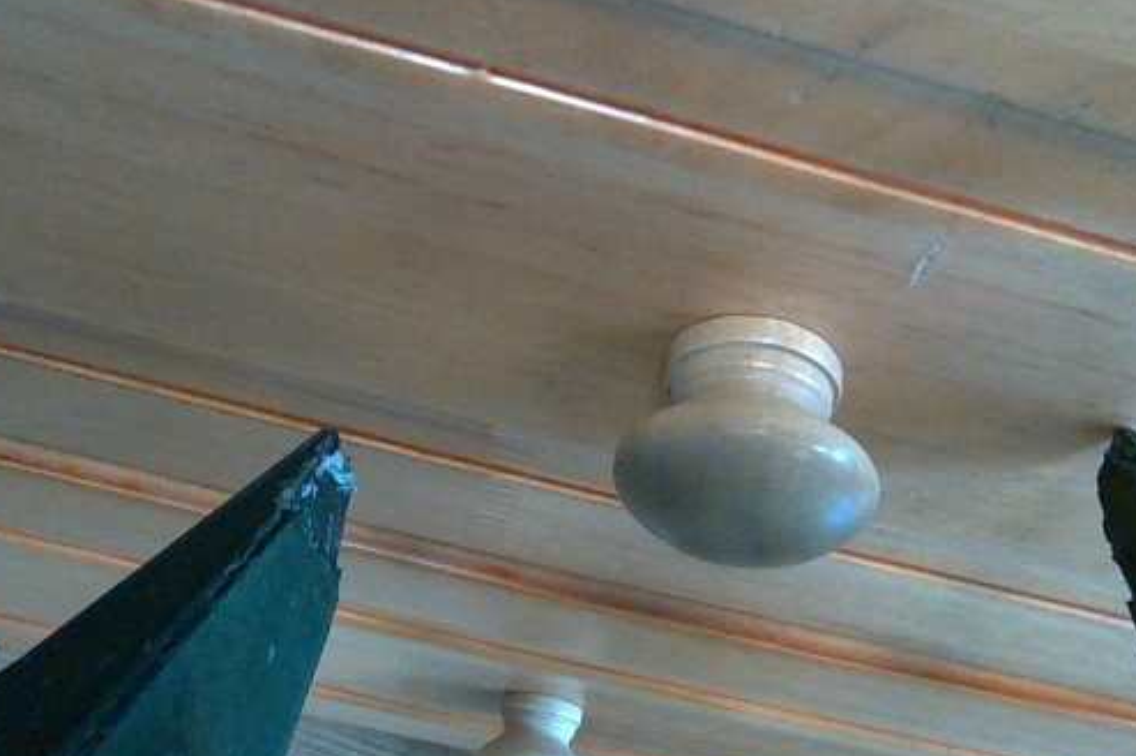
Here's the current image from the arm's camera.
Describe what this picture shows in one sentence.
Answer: A gripper with dark, worn fingertips is open in front of a light wooden piece of furniture with rounded wooden knobs, seen at a tilt.
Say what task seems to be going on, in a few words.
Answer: Reaching to grasp a drawer knob
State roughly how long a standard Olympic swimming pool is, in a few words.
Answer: 50 metres
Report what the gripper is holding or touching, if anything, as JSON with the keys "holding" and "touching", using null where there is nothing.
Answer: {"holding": null, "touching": null}
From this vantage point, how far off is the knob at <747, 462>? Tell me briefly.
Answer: Roughly 7.9cm from the viewpoint.
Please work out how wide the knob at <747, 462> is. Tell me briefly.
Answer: Somewhere near 2.1cm.
